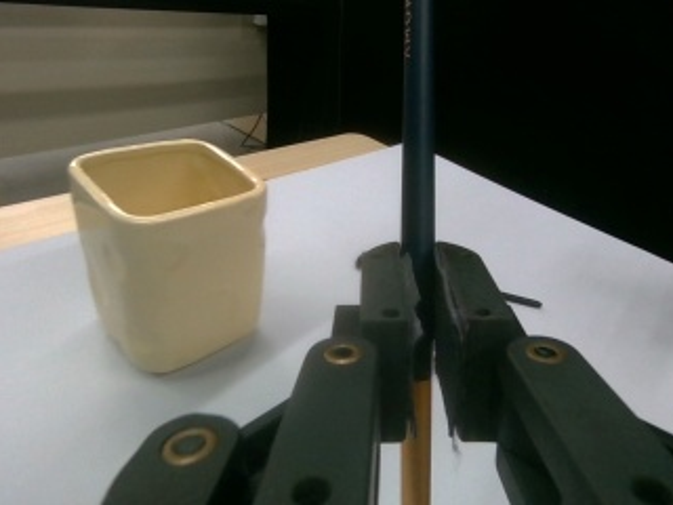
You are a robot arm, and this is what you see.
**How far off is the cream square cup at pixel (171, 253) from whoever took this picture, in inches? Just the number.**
8.8

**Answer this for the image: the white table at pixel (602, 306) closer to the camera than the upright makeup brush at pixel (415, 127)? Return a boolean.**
False

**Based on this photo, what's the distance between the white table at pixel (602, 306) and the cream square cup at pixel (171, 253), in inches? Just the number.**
14.3

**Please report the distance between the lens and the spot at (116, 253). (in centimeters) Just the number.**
22.2

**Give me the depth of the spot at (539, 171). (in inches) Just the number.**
43.9

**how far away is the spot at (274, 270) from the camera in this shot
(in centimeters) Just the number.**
37.2

